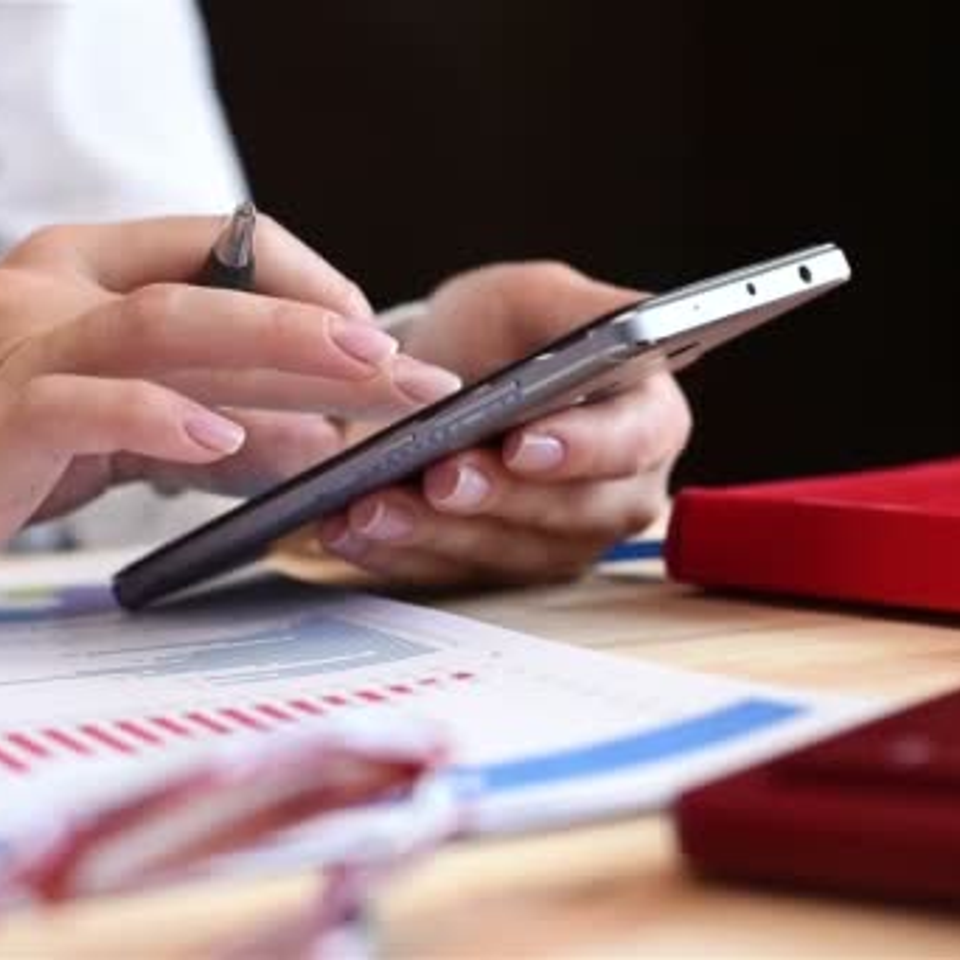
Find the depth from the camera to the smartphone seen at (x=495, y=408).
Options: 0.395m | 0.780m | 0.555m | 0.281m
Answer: 0.555m
